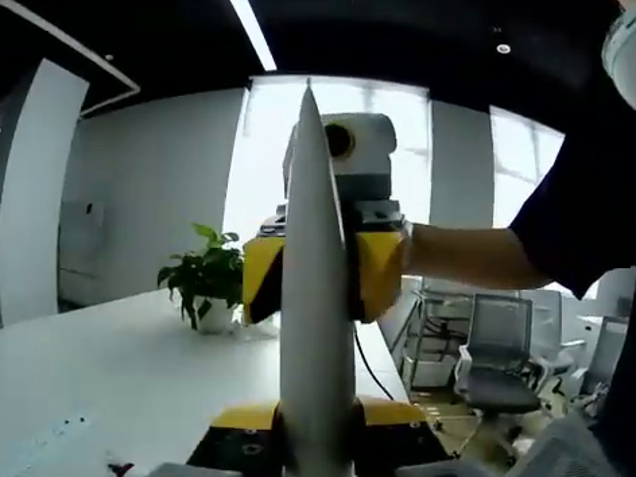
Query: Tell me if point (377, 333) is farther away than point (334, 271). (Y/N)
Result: Y.
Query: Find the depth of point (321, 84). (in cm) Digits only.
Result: 248.6
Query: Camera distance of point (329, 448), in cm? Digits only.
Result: 8.0
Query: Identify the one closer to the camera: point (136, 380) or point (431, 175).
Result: point (136, 380)
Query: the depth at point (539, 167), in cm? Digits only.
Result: 231.1
